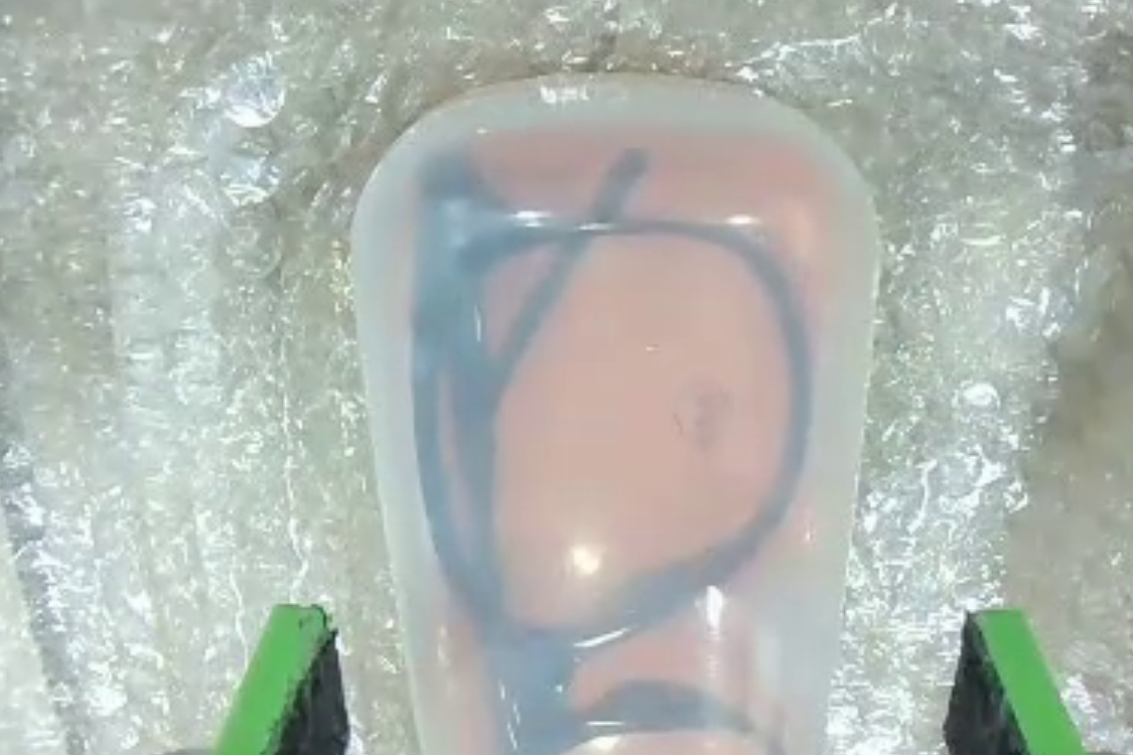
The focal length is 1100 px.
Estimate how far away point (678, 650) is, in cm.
15.2
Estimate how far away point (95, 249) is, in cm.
13.9
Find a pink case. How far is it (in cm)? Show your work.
Location: (614, 526)
Opposite edges: (388, 549), (847, 549)
Size in the image = 847 − 388 = 459 px
True size ≈ 6.4 cm
Distance from the camera = focal length × true size ÷ size in the image = 1100 × 6.4 ÷ 459 = 15.3 cm
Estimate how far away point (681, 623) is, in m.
0.150
